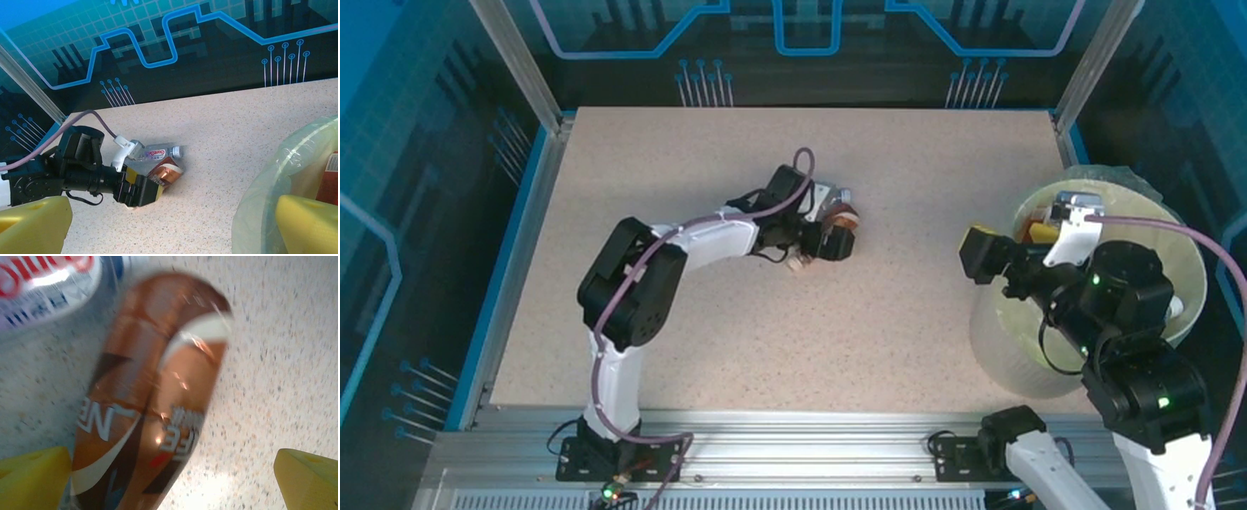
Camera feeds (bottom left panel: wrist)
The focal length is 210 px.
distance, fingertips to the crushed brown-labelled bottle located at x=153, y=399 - 35 mm
